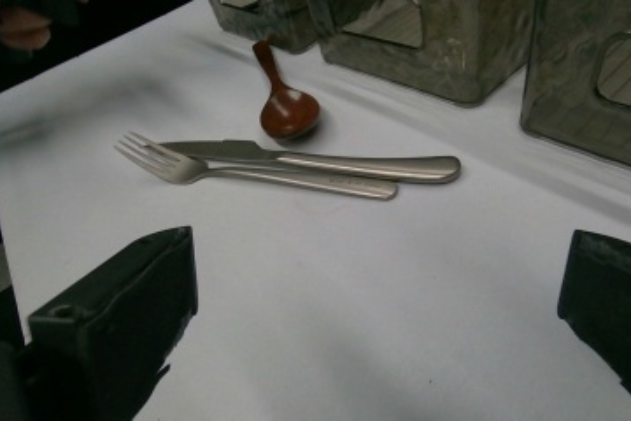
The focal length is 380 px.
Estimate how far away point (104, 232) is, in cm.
24.2
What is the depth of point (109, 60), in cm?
45.8
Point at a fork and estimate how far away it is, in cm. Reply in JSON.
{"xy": [181, 171], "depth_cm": 25.9}
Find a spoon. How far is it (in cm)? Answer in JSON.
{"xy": [290, 111], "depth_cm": 24.8}
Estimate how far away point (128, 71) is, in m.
0.42
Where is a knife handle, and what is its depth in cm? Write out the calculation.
Location: (426, 169)
Endpoints: (295, 166), (459, 169)
Size in the image = sqrt((459 - 295)^2 + (169 - 166)^2) = 164 px
Physical size ≈ 9.6 cm
Depth = focal length * physical size / size in the image = 380 * 9.6 / 164 = 22.2 cm
